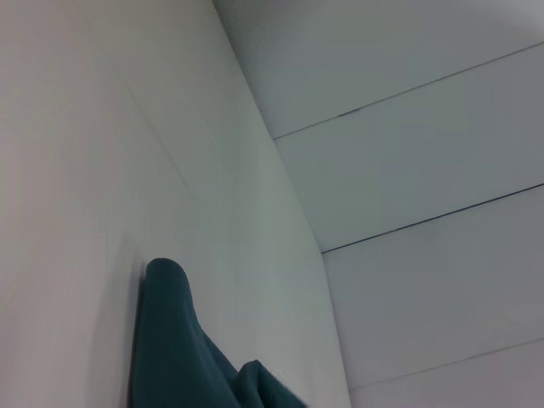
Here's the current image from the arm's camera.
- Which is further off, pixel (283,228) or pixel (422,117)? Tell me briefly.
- pixel (422,117)
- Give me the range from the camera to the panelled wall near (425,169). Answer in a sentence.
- Its depth is about 46.7 inches.
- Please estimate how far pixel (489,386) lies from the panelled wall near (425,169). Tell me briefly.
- About 18.6 inches apart.
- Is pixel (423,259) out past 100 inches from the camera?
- No
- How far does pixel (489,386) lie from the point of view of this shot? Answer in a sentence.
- The depth is 38.9 inches.
